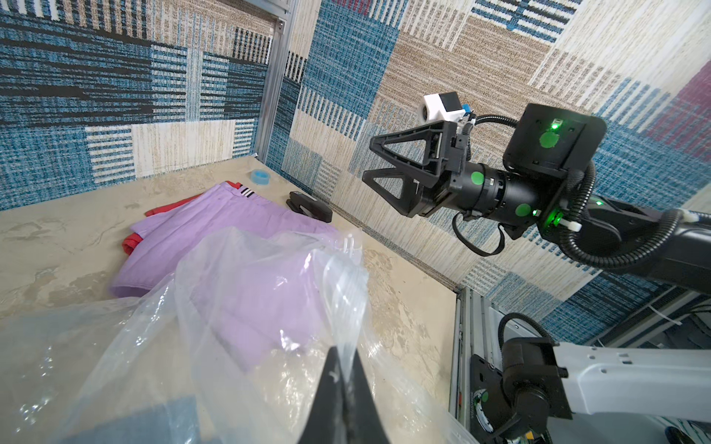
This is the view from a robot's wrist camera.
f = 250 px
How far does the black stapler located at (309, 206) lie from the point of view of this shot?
62.7 centimeters
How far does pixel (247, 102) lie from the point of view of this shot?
72.5 centimeters
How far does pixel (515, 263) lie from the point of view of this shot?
60.0 centimeters
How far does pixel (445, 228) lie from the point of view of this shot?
64.4 centimeters
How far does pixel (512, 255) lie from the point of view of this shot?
59.8 centimeters
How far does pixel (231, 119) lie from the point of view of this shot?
69.9 centimeters
